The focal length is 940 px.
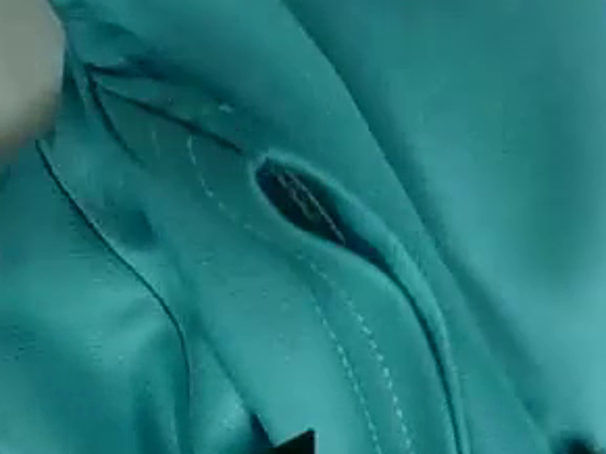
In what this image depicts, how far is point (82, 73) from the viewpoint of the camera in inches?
6.05

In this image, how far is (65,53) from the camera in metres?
0.159

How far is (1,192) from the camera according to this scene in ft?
0.530

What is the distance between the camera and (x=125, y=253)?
152 millimetres

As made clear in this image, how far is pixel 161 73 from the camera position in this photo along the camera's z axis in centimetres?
15.2
